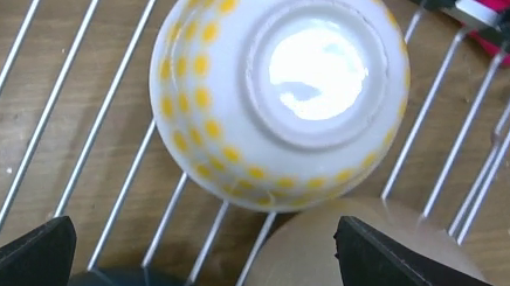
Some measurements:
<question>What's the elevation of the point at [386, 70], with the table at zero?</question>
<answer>~9.7 centimetres</answer>
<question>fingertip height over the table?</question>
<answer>~11.4 centimetres</answer>
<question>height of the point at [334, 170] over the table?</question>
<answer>~8.6 centimetres</answer>
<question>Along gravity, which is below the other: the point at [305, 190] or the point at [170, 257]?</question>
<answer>The point at [170, 257]</answer>
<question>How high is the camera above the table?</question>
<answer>~26.1 centimetres</answer>
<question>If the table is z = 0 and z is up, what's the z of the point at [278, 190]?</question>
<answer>~7.8 centimetres</answer>
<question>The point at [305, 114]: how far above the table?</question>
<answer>~9.8 centimetres</answer>
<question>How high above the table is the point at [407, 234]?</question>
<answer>~8.0 centimetres</answer>
